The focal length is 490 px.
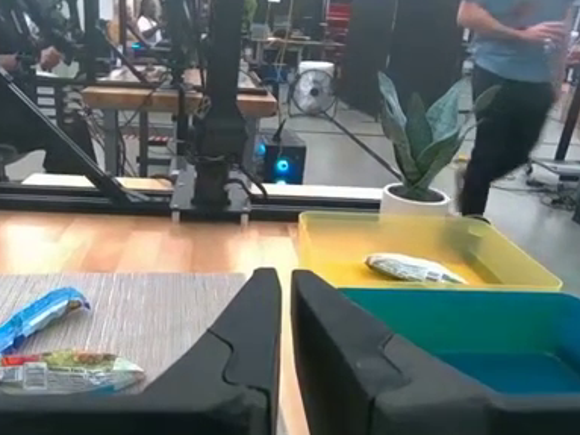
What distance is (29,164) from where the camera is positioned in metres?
0.82

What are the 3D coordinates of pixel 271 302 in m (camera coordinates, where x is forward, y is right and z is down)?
(0.086, -0.003, 0.015)

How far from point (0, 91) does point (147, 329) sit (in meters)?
0.45

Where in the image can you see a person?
(521, 50)

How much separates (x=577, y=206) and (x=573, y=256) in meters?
0.74

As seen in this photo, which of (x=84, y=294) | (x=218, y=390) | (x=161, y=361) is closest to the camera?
(x=218, y=390)

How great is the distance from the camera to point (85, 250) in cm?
63.2

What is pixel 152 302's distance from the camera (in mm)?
532

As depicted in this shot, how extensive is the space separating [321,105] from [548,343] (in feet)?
17.01

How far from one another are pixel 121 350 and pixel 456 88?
58.6cm

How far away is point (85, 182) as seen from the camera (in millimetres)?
820

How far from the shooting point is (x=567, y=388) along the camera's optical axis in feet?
1.57

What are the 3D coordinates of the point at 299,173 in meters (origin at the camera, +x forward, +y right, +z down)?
(2.936, 0.043, -0.262)

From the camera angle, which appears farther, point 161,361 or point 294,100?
point 294,100

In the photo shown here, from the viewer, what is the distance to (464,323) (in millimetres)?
506

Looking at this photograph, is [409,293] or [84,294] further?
[84,294]

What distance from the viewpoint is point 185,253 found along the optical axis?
2.141 feet

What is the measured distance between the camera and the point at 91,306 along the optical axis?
512 mm
